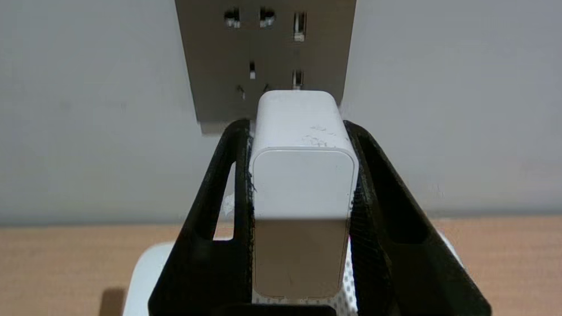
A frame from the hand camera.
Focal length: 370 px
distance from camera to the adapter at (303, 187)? About 0.088 m.
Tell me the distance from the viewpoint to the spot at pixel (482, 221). About 0.278 m.
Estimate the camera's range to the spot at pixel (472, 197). About 0.261 m.
